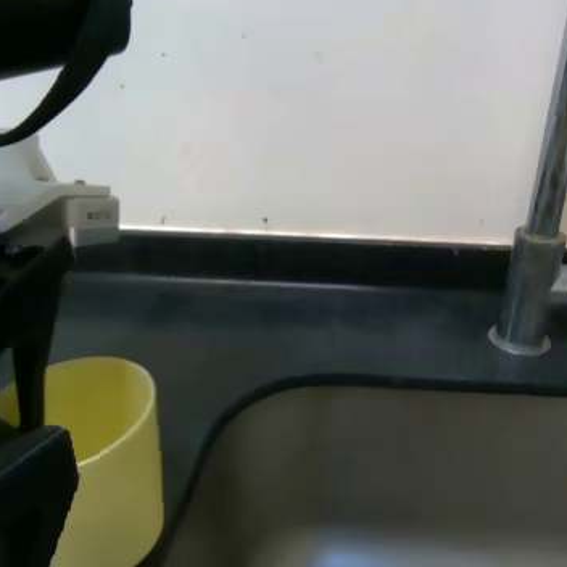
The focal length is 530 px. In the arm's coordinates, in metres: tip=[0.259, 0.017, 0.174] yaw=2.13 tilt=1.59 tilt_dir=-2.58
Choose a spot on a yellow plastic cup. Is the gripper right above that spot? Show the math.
Yellow plastic cup: pixel (100, 390)
Going straight down, the gripper lands: below the picture
Offset right in the picture ≈ -0.121 m
Offset up in the picture ≈ 0.138 m
Picture right, in the arm's axes = (cos(yaw), sin(yaw)) = (cos(2.13), sin(2.13)) = (-0.531, 0.848)
Picture up, in the arm's axes = (-sin(yaw), cos(yaw)) = (-0.848, -0.531)
Move = offset right × picture right + offset up × picture up = -0.121 × (-0.531, 0.848) + 0.138 × (-0.848, -0.531) = (-0.053, -0.176) m
Target = tip + move = (0.259, 0.017) + (-0.053, -0.176) = (0.206, -0.159) m
Length of the move = √((-0.053)² + (-0.176)²) = 0.184 m
Lined up (within 0.02 m)? 0.184 ≥ 0.02, so no
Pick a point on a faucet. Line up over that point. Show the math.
Faucet: pixel (548, 284)
Going straight down, the gripper lands: below the picture
Offset right in the picture ≈ 0.156 m
Offset up in the picture ≈ 0.285 m
Picture right, in the arm's axes = (cos(yaw), sin(yaw)) = (cos(2.13), sin(2.13)) = (-0.531, 0.848)
Picture up, in the arm's axes = (-sin(yaw), cos(yaw)) = (-0.848, -0.531)
Move = offset right × picture right + offset up × picture up = 0.156 × (-0.531, 0.848) + 0.285 × (-0.848, -0.531) = (-0.325, -0.019) m
Target = tip + move = (0.259, 0.017) + (-0.325, -0.019) = (-0.066, -0.002) m
Length of the move = √((-0.325)² + (-0.019)²) = 0.326 m
Already lined up (within 0.02 m)? 0.326 ≥ 0.02, so no
